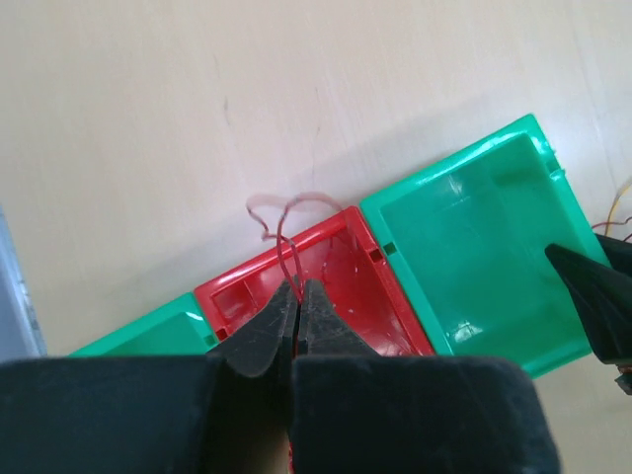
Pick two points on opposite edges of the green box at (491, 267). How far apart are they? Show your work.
Physical size ~ 11.9 cm
Opposite edges: (414, 308), (586, 219)
Size in the image = sqrt((586 - 414)**2 + (308 - 219)**2) = 194 px
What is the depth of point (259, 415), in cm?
5.2
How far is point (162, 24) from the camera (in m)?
0.32
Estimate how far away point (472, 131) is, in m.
0.31
